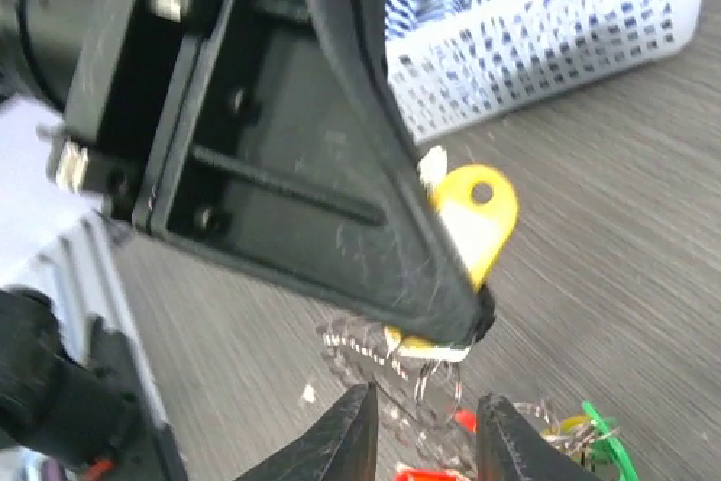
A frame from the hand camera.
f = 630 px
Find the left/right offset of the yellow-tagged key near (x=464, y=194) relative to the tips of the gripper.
1.0 centimeters to the right

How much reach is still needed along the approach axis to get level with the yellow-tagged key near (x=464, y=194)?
approx. 4.1 centimeters

